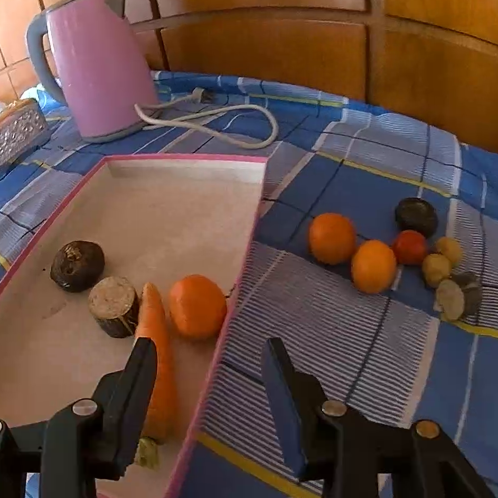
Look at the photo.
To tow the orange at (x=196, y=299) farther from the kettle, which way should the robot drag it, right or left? Right
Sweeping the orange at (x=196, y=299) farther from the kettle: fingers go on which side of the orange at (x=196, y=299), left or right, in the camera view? Left
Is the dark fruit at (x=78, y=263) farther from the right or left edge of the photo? Right
